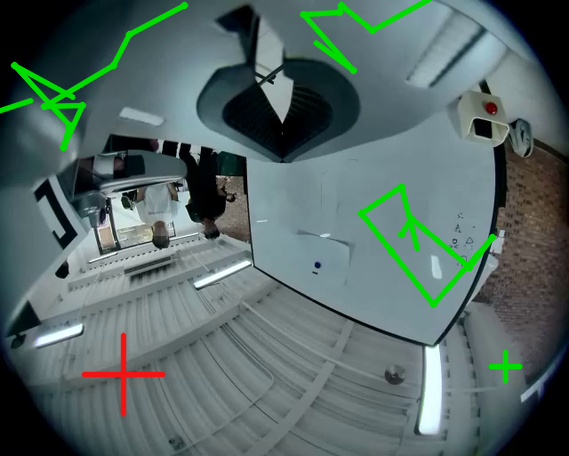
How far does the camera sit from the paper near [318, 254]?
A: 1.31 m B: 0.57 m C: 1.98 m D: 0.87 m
B: 0.57 m
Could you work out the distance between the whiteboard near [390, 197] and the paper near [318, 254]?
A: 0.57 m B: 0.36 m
B: 0.36 m
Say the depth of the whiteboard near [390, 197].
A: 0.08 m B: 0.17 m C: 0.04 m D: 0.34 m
D: 0.34 m
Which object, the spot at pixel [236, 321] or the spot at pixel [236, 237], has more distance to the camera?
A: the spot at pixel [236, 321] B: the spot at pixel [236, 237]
B: the spot at pixel [236, 237]
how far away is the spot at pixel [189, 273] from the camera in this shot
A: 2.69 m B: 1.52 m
A: 2.69 m
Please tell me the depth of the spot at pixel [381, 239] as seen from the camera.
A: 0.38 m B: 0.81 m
A: 0.38 m
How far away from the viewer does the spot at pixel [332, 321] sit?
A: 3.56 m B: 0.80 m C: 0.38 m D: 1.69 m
D: 1.69 m
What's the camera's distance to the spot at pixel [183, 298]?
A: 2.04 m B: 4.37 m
A: 2.04 m
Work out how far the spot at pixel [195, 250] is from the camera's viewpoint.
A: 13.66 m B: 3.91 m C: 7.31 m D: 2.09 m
B: 3.91 m
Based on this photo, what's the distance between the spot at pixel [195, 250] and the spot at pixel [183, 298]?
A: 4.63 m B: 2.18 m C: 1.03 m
B: 2.18 m
